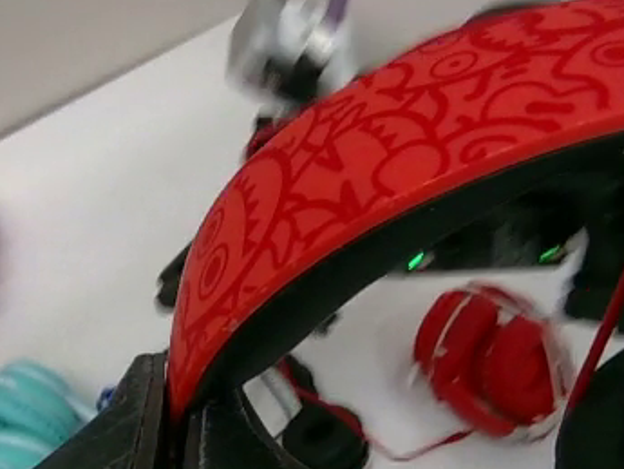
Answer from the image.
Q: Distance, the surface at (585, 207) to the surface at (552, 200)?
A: approximately 14 millimeters
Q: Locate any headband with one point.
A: (449, 93)
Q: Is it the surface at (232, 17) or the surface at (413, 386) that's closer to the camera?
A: the surface at (413, 386)
